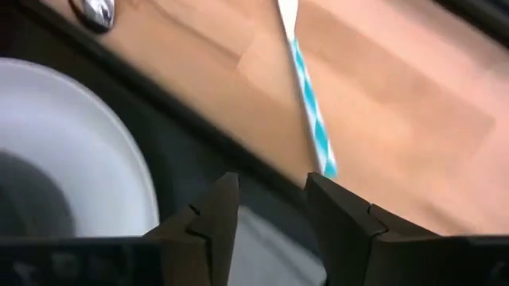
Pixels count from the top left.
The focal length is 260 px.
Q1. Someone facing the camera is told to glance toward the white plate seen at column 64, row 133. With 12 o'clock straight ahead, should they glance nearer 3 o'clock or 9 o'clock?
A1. 3 o'clock

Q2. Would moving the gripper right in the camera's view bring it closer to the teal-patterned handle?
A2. yes

